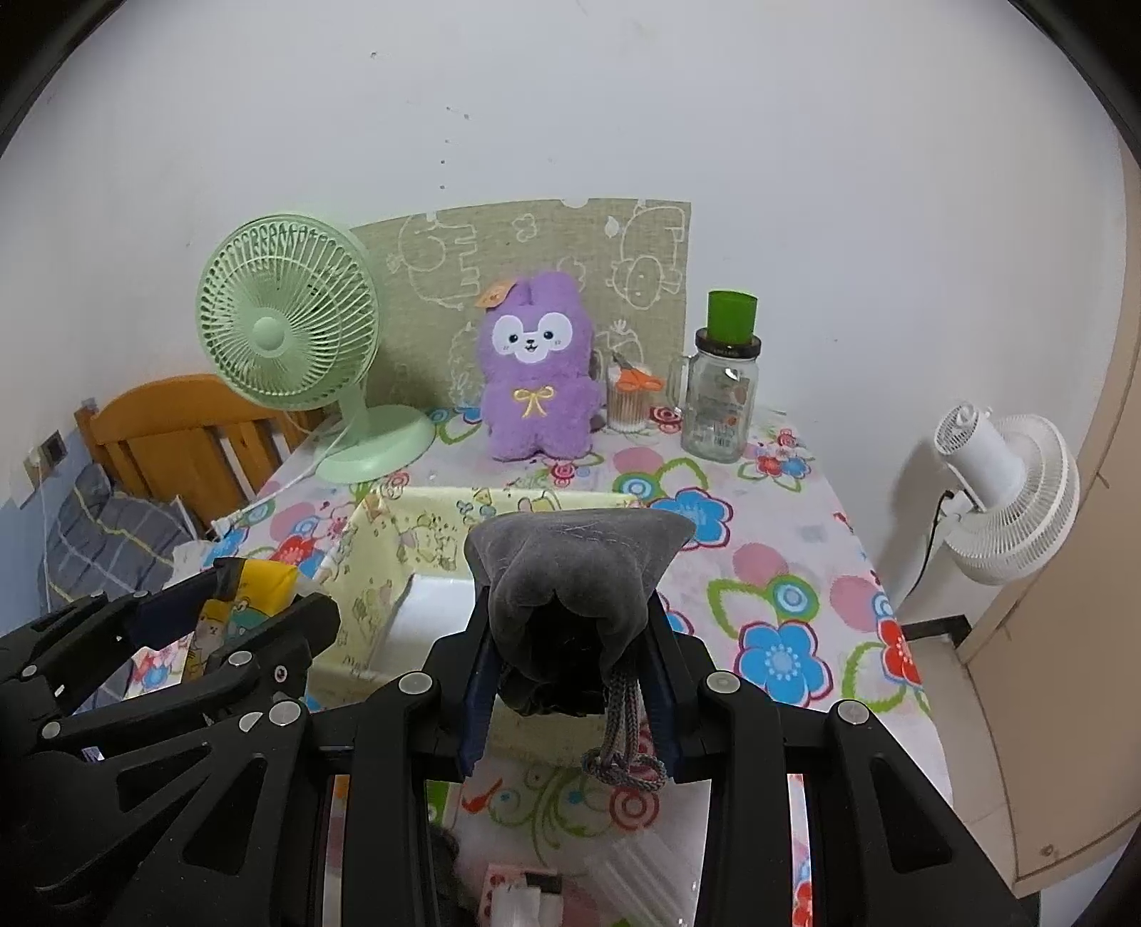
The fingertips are 17.0 centimetres off the table.
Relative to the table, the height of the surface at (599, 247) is 21.7 centimetres.
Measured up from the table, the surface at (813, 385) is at 4.2 centimetres.
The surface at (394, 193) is 31.8 centimetres above the table.
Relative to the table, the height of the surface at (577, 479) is 0.0 centimetres.
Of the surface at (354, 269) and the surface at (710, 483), the surface at (354, 269) is higher.
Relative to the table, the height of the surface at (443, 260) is 21.4 centimetres.
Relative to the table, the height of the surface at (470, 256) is 21.6 centimetres.
